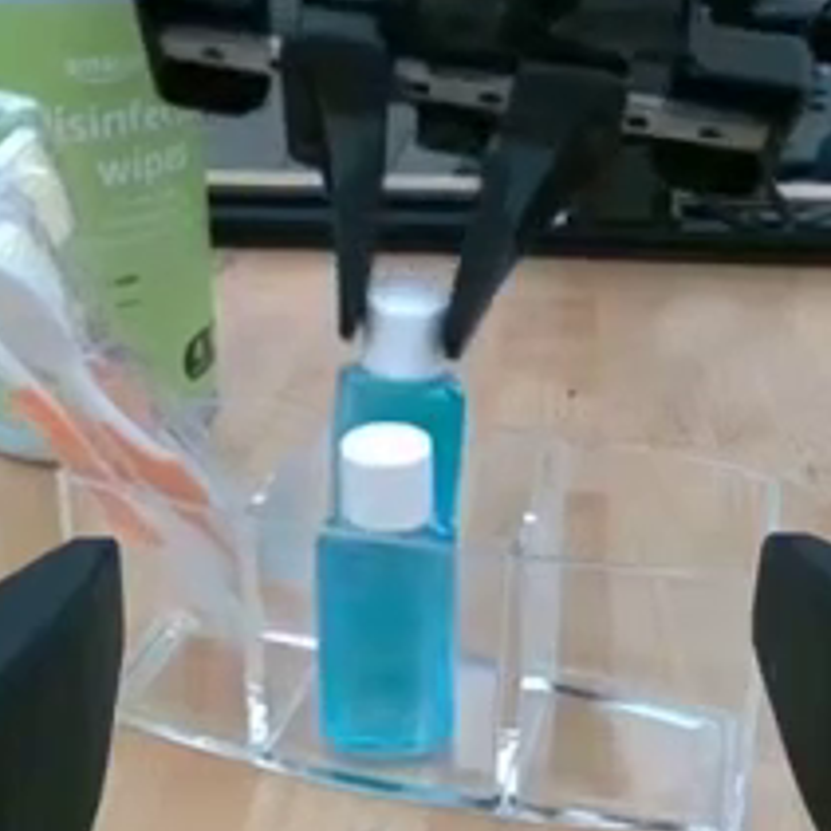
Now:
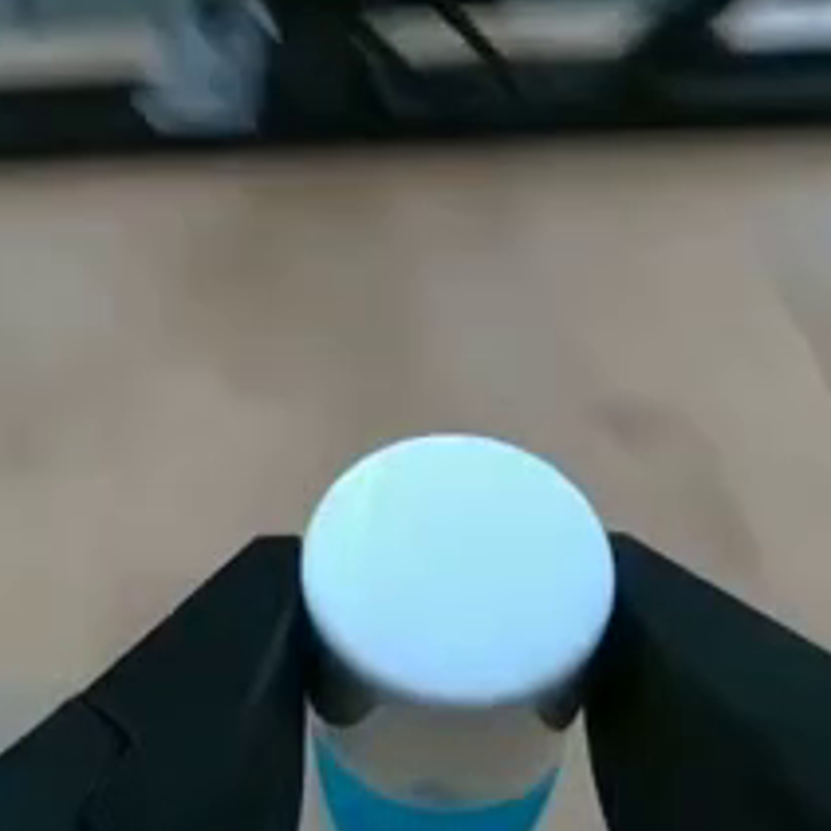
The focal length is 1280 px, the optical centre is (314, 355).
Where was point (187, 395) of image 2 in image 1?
[531, 394]
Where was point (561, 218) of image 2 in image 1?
[830, 313]
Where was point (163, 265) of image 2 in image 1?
[502, 319]
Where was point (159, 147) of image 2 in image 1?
hidden
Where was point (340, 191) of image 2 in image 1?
[642, 284]
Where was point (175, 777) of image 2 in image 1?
on the gripper
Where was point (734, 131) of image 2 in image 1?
out of view
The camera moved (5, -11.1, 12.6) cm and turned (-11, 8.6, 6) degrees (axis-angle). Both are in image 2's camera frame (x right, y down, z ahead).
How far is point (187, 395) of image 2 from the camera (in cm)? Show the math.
In image 1: (531, 394)
Lens distortion: small
Without the rotation = (531, 394) rotated by (11, -8.6, -6) degrees = (328, 135)
Disparity in y = 135 - 395 = -260 px
Pixels from centre = 135 - 355 = -220 px
Depth = (focal length * move down - pixels from centre * move ahead) / disparity = (1280 * (-11.1) - (-220) * 12.6) / (-260) = (-14208 - (-2772)) / (-260) = -11436 / (-260) = 44.0 cm
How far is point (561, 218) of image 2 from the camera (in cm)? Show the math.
In image 1: (830, 313)
Lens distortion: small
Without the rotation = (830, 313) rotated by (11, -8.6, -6) degrees = (609, 27)
Disparity in y = 27 - 218 = -191 px
Pixels from centre = 27 - 355 = -328 px
Depth = (focal length * move down - pixels from centre * move ahead) / disparity = (1280 * (-11.1) - (-328) * 12.6) / (-191) = (-14208 - (-4132.8)) / (-191) = -10075.2 / (-191) = 52.7 cm
